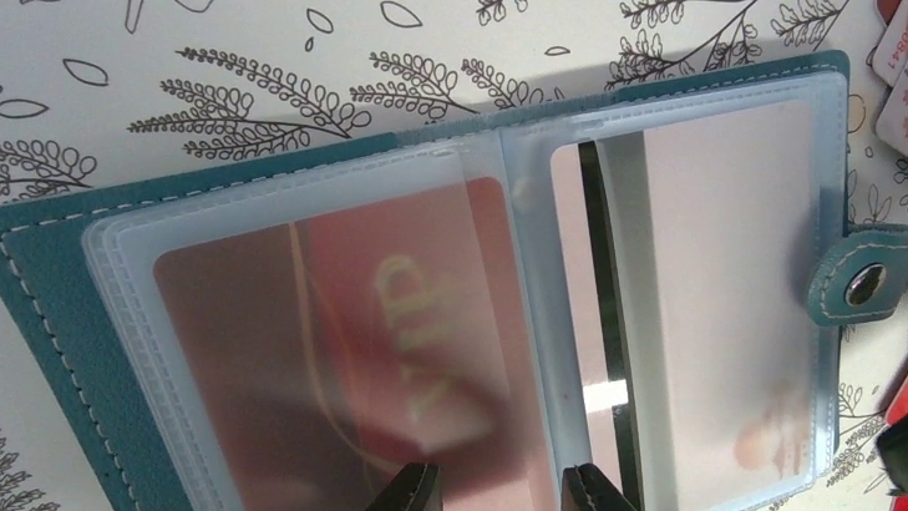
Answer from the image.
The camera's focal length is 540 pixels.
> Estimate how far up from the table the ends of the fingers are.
0.8 inches
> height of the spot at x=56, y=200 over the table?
0.0 inches
